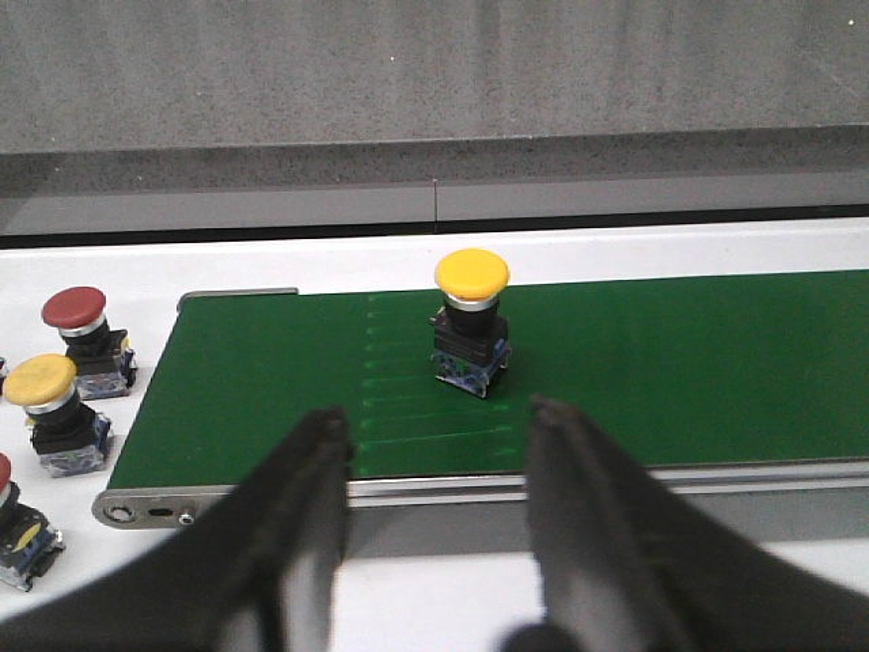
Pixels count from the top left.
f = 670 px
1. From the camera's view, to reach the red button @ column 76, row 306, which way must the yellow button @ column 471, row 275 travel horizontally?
left
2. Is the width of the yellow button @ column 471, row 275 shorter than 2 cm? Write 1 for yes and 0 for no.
0
